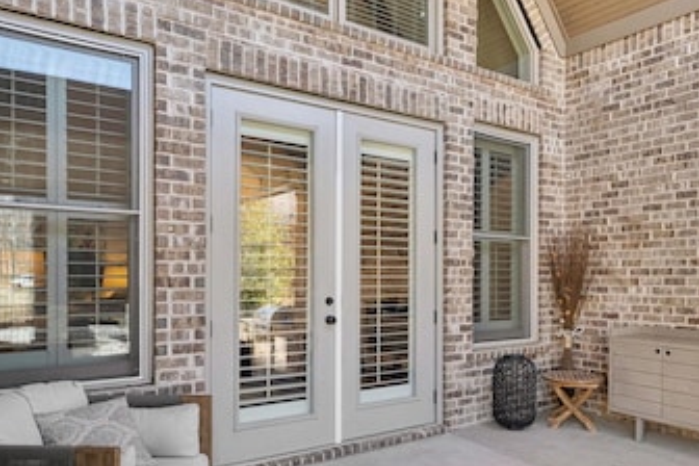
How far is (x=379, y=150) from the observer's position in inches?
185

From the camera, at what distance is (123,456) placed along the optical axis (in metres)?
2.38

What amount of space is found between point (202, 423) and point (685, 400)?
3.36m

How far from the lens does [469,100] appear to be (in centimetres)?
508

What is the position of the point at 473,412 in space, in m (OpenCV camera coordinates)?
(1.08, 1.56, 4.87)

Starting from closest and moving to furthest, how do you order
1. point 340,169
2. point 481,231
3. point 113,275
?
point 113,275 < point 340,169 < point 481,231

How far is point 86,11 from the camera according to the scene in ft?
11.8

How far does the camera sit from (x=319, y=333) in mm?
4256

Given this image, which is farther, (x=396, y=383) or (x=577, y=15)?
(x=577, y=15)

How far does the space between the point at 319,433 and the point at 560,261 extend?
2805mm

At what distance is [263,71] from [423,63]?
1.41 meters

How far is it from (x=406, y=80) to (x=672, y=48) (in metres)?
2.26

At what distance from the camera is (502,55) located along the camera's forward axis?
5610 mm

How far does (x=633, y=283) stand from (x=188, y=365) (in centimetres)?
369

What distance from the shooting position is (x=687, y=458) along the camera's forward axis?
391 centimetres

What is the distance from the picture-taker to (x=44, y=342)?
3.41 metres

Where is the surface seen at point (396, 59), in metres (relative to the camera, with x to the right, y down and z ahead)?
(0.39, -1.32, 4.73)

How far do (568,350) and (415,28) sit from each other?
3122 mm

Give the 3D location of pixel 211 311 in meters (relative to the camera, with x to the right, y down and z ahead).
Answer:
(-0.85, 0.51, 3.86)

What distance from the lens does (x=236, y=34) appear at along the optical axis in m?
4.06

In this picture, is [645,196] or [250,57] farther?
[645,196]

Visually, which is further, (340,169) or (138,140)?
(340,169)

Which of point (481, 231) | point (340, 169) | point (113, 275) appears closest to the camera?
point (113, 275)
